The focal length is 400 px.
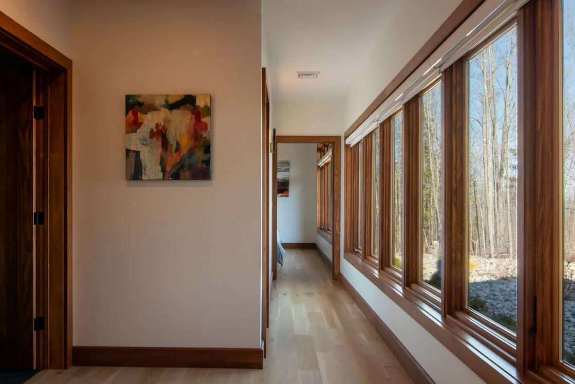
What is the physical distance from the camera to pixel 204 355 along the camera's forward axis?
9.30 ft

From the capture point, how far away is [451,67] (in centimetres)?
235

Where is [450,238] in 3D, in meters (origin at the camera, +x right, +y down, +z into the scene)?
(0.94, 0.27, 2.36)

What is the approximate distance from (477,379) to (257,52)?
238 cm

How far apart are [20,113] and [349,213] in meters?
4.09

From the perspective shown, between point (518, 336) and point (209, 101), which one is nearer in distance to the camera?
point (518, 336)

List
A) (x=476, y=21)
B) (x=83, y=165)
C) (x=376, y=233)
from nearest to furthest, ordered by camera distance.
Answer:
(x=476, y=21)
(x=83, y=165)
(x=376, y=233)

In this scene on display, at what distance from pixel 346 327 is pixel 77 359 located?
230cm

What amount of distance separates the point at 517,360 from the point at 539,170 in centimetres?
73

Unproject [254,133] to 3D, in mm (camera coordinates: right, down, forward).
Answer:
(-240, -413, 2882)

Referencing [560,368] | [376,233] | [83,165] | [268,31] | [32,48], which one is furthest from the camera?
[376,233]

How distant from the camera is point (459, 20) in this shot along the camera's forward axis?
2.02 m

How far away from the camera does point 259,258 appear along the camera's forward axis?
2.87 meters

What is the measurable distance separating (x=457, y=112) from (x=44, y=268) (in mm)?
2876

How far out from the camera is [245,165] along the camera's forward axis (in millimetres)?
2874

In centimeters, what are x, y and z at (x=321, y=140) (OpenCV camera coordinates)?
(49, -75, 596)

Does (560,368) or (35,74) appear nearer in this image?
(560,368)

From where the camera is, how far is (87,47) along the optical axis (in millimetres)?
2873

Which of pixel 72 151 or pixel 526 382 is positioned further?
pixel 72 151

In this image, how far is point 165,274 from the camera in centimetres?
285

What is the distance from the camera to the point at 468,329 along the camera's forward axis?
208 centimetres

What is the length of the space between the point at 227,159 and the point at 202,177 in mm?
219

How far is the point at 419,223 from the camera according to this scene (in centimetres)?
307
